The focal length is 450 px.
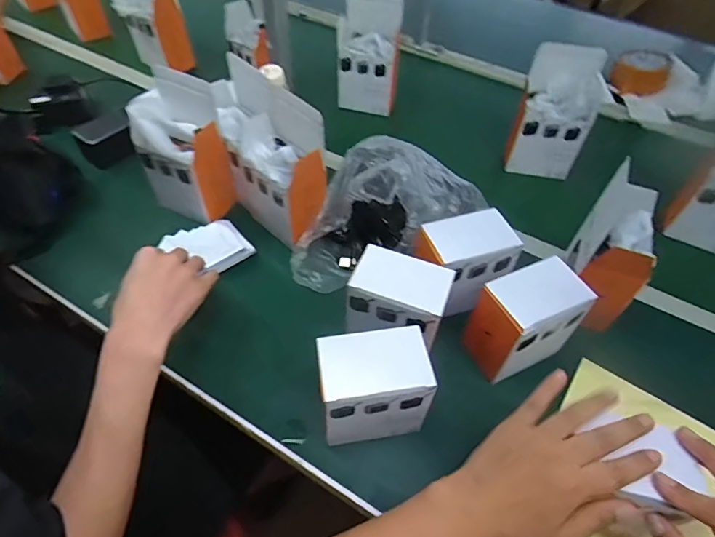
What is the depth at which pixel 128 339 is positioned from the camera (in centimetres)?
42.1

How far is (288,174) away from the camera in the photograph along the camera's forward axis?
1.774ft

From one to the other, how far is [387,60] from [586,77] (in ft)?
1.003

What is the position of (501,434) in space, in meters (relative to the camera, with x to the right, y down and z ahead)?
(0.117, 0.135, 0.369)

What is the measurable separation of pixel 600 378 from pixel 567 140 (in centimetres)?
36.6

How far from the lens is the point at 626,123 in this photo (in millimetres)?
872

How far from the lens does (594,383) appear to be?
52.7 cm

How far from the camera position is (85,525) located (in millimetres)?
375

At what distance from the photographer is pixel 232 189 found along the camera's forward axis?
0.642 meters

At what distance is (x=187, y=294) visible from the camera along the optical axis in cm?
46.7

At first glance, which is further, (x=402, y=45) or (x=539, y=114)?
(x=402, y=45)

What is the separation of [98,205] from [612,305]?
696 millimetres

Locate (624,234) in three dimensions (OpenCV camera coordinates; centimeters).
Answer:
(29.0, -3.7, 49.2)

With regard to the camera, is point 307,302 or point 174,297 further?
point 307,302

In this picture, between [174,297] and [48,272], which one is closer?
[174,297]

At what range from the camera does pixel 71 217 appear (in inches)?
24.49

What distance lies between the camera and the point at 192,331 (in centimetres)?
54.6

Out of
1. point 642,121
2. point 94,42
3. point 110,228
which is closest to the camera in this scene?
point 110,228

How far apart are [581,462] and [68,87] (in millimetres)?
903

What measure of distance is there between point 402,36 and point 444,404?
2.796 ft

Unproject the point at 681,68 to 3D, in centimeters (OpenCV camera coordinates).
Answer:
(69.0, -42.4, 96.3)

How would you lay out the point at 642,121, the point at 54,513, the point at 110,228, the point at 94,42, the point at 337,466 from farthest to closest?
1. the point at 94,42
2. the point at 642,121
3. the point at 110,228
4. the point at 337,466
5. the point at 54,513

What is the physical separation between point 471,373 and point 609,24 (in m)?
1.014
